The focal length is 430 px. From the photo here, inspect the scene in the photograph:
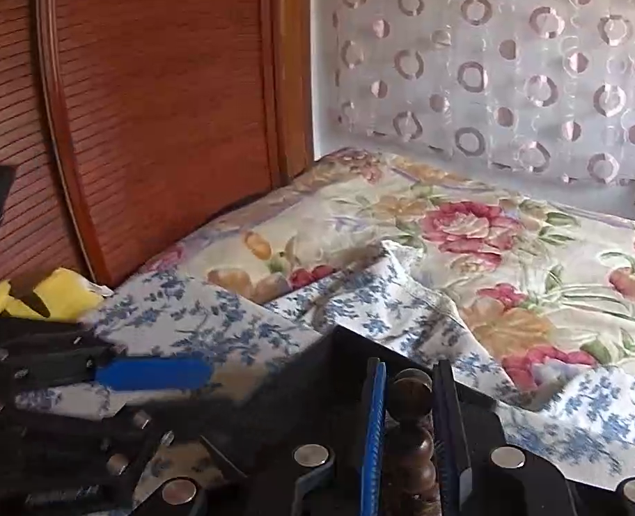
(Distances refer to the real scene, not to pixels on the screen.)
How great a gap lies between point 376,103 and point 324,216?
1.224m

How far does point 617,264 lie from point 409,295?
54.8 centimetres

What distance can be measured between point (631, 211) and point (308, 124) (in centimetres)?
174.1

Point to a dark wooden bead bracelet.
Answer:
(411, 443)

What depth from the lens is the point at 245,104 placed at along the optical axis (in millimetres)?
1216

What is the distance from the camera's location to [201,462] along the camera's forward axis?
0.897 ft

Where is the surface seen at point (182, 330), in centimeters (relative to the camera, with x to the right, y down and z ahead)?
(-13.3, 6.8, 39.9)

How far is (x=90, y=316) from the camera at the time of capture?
0.431 metres

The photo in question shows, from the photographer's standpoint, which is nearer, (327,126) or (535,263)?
(535,263)

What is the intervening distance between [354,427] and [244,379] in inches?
10.49

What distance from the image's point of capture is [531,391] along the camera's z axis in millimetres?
572

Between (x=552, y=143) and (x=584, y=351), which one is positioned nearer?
(x=584, y=351)

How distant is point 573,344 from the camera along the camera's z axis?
0.666 meters

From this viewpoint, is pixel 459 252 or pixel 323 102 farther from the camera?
pixel 323 102

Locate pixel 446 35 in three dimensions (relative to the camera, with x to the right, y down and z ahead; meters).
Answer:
(0.547, -1.035, 1.720)

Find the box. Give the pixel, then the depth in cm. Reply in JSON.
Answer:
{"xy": [307, 391], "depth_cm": 28.8}

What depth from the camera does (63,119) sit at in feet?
2.493

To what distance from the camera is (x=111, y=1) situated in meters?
0.751

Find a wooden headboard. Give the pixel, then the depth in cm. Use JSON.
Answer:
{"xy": [154, 77], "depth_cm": 92.9}

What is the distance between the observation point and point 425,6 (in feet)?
5.600
